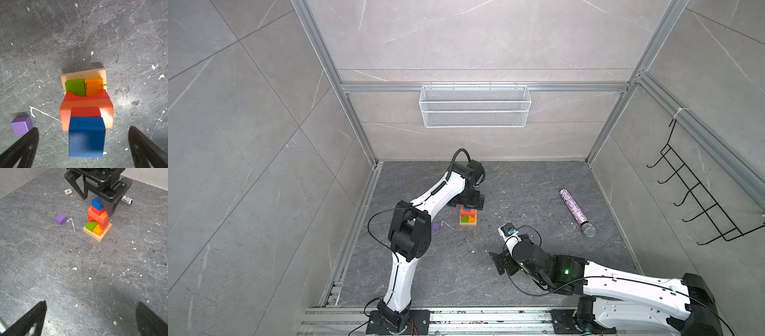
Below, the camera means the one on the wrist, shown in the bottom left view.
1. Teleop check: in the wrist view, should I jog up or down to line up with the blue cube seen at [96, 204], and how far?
Up 0.079m
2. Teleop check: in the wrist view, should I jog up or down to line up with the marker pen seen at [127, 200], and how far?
Up 0.090m
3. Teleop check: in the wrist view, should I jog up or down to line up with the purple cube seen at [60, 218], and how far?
Up 0.033m
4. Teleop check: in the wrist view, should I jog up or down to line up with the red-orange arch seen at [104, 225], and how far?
Up 0.024m
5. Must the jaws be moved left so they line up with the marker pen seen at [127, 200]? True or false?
False
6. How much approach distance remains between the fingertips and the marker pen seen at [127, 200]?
0.367m
